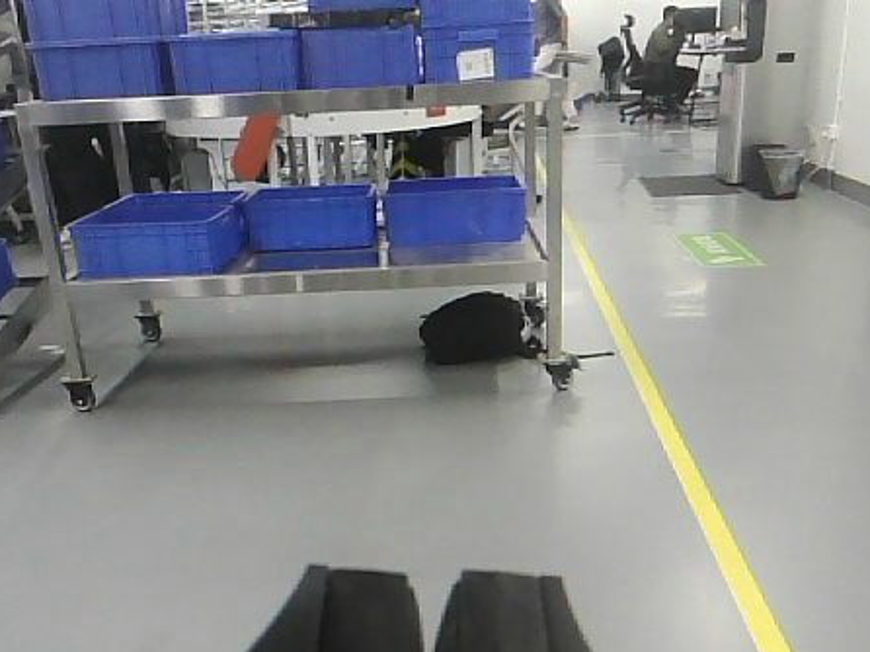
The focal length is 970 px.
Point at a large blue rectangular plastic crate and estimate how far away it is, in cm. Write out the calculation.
Pixel: (162, 233)
Edge pixels: (75, 238), (246, 231)
Span in the image = √((246 − 75)² + (238 − 231)²) = 171 px
Physical span ≈ 50.8 cm
Distance from the camera = focal length × physical span ÷ span in the image = 970 × 50.8 ÷ 171 = 288.2 cm
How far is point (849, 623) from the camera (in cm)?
168.8
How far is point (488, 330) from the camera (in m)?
3.010
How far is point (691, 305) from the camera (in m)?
3.526
